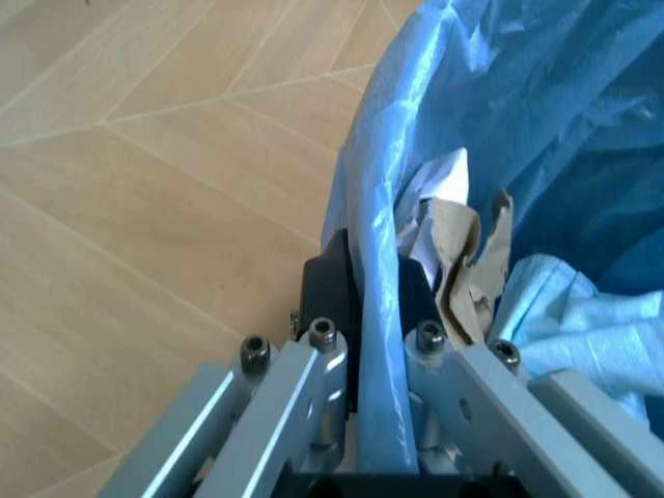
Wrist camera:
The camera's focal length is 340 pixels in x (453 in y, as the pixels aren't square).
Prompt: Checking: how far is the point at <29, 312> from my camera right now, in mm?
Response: 414 mm.

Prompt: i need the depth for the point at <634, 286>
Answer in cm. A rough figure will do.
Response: 19 cm.

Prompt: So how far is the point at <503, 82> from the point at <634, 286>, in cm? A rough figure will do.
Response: 13 cm.

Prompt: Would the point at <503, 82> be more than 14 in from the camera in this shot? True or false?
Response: False.

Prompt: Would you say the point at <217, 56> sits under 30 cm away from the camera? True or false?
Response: False.

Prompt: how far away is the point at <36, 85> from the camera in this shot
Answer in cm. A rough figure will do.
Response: 57 cm.

